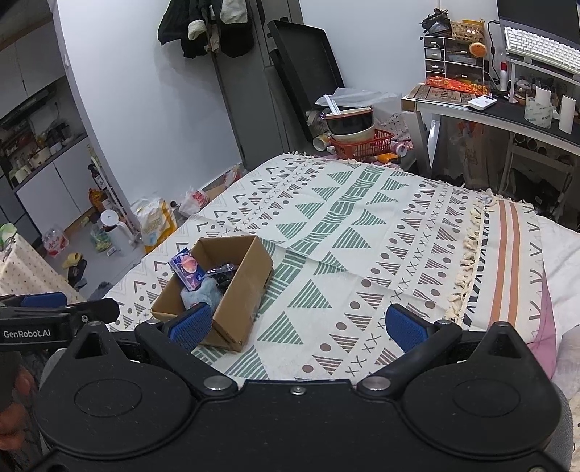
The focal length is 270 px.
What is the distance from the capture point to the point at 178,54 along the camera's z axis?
1.231m

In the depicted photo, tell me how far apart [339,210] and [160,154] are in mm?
1269

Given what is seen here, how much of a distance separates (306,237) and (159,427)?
557 mm

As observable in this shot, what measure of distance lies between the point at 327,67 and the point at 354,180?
0.645m

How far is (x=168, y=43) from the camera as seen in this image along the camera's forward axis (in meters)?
1.141

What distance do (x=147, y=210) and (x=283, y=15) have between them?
1.232 m

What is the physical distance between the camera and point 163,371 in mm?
55

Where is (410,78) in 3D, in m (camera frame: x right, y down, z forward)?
(0.453, -0.650, 0.882)

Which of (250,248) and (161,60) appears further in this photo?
(161,60)

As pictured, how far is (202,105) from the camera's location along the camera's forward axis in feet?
4.951

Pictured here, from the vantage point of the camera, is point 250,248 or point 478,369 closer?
point 478,369

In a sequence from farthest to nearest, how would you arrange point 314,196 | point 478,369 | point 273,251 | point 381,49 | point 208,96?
point 208,96 > point 381,49 > point 314,196 > point 273,251 > point 478,369

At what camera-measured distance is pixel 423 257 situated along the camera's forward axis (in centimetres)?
48.4

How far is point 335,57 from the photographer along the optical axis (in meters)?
1.016

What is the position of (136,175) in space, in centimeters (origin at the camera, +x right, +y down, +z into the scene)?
(-92.2, -37.0, 132.5)

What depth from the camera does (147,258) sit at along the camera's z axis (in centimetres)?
66.1

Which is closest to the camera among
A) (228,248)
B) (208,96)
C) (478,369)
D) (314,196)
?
(478,369)

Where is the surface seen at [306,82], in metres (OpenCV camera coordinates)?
(0.033, -0.568, 0.865)

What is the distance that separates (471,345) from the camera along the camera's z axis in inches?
2.89

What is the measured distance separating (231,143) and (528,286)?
185.5cm

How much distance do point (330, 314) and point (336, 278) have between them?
75 millimetres

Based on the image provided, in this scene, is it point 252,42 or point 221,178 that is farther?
point 221,178

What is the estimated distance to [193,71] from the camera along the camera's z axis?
1361 mm
